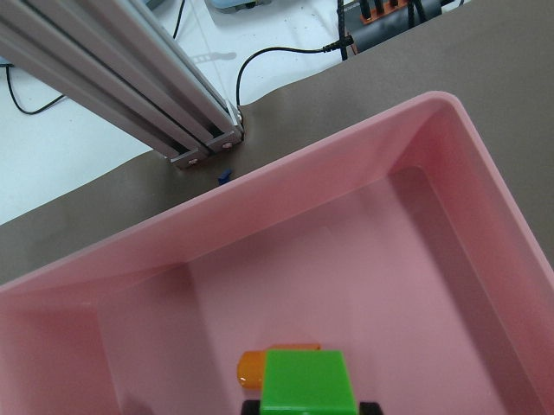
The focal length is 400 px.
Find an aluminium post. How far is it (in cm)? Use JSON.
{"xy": [131, 79], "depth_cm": 22.8}
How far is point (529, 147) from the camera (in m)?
0.295
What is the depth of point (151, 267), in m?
0.325
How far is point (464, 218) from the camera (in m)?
0.273
